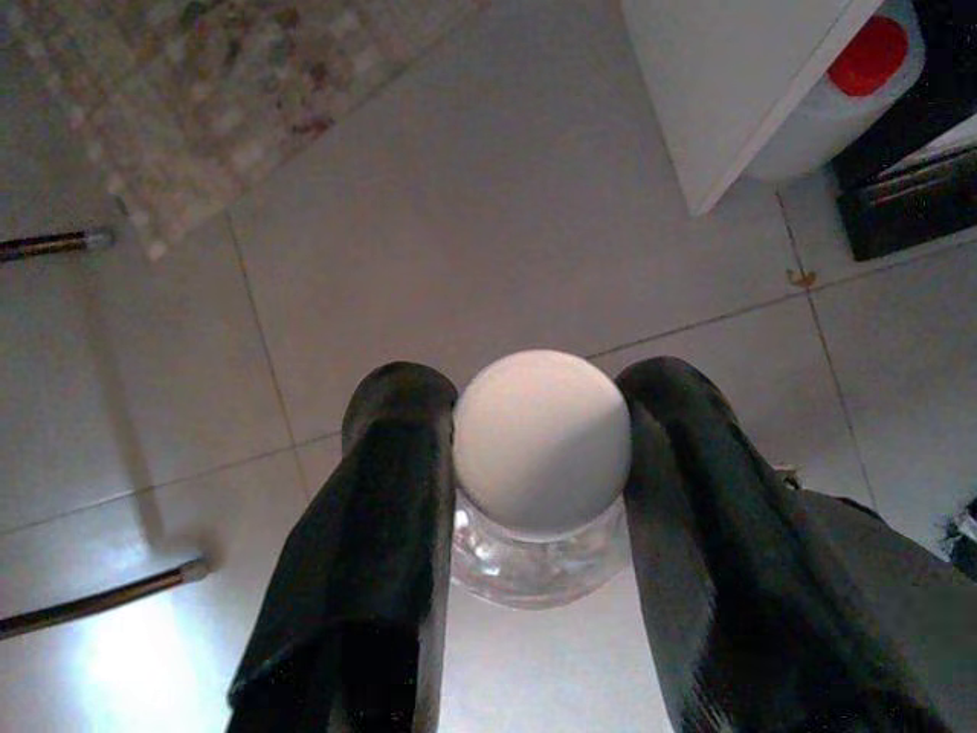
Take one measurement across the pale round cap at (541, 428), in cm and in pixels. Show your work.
Actual size ≈ 2.7 cm
Edges: (541, 350), (541, 539)
Apparent size = 539 - 350 = 189 px
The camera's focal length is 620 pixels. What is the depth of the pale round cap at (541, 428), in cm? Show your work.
Depth = focal length * actual size / apparent size = 620 * 2.7 / 189 = 8.9 cm
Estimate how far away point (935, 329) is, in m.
0.591
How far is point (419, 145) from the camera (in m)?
0.686
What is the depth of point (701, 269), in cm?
62.8
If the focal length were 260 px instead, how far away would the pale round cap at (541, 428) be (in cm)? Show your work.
Depth = focal length * actual size / apparent size = 260 * 2.7 / 189 = 3.7 cm
